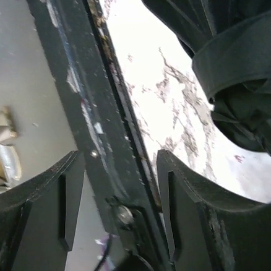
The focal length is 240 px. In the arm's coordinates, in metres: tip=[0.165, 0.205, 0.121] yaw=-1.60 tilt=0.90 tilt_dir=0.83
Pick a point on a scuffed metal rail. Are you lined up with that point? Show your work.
Scuffed metal rail: at (98, 116)
Where the gripper would land, going straight down: (205, 116)
Error right in the image ≈ -0.160 m
Error up in the image ≈ -0.035 m
Image right, in the arm's axes = (cos(yaw), sin(yaw)) = (cos(-1.60), sin(-1.60)) = (-0.029, -1.000)
Image up, in the arm's axes = (-sin(yaw), cos(yaw)) = (1.000, -0.029)
Move = error right · image right + error up · image up = -0.160 · (-0.029, -1.000) + (-0.035) · (1.000, -0.029) = (-0.030, 0.161) m
New position = tip + move = (0.165, 0.205) + (-0.030, 0.161) = (0.135, 0.366) m
Distance to move = √((-0.030)² + 0.161²) = 0.164 m
Lined up (within 0.02 m)? 0.164 ≥ 0.02, so no
